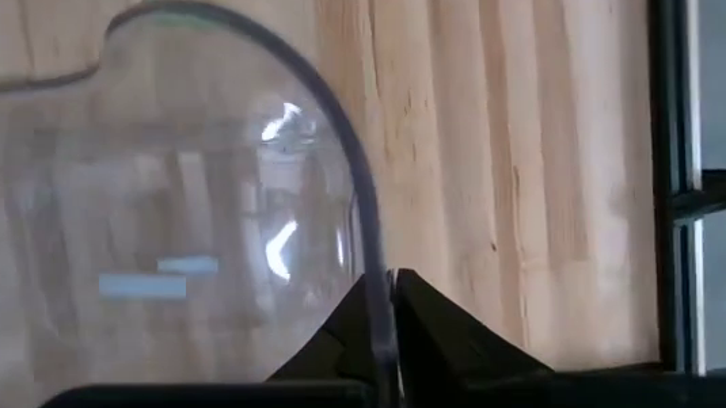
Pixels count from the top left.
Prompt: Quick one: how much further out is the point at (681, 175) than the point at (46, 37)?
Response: around 5.6 cm

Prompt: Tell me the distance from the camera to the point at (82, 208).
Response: around 34.9 cm

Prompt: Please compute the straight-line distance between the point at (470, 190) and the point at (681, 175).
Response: around 18.7 cm

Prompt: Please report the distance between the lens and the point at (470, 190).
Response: around 37.7 cm

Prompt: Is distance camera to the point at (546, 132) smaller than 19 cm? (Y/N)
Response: N

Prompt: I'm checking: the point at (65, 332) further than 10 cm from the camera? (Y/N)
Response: Y

